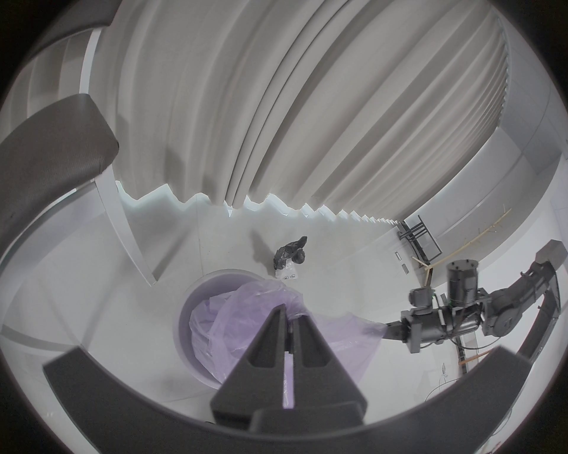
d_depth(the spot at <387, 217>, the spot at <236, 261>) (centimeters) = 131.8
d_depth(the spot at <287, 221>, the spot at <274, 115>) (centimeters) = 46.5
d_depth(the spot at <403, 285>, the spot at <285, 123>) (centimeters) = 66.9
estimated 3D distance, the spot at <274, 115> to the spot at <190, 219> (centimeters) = 49.8
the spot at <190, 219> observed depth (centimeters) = 56.7
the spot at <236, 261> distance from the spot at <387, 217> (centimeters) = 212.8
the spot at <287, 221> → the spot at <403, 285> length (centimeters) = 130.2
